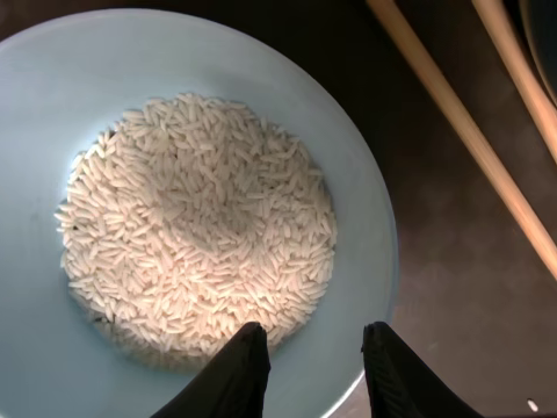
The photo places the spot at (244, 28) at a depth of twelve centimetres.
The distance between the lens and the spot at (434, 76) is twelve centimetres.
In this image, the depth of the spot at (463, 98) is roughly thirteen centimetres.
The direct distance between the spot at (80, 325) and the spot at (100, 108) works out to seven centimetres.
